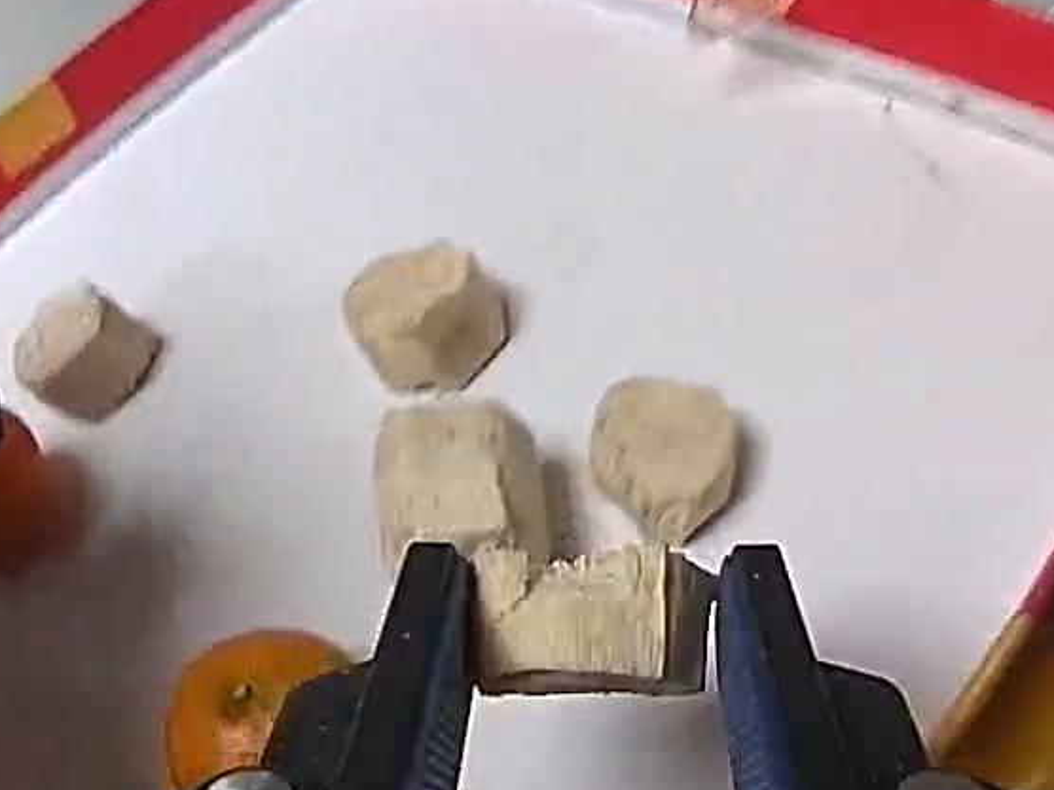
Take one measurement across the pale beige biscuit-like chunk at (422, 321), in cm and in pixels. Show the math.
Actual size ≈ 2.6 cm
Endpoints: (367, 358), (490, 278)
Apparent size = √((490 − 367)² + (358 − 278)²) = 147 px
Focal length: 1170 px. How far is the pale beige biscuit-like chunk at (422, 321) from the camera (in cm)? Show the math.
Distance from the camera = focal length × actual size ÷ apparent size = 1170 × 2.6 ÷ 147 = 20.7 cm
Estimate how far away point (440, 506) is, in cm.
16.5
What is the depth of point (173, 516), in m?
0.204
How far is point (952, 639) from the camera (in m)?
0.158
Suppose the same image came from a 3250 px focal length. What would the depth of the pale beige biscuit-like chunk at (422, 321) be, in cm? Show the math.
Distance from the camera = focal length × actual size ÷ apparent size = 3250 × 2.6 ÷ 147 = 57.5 cm
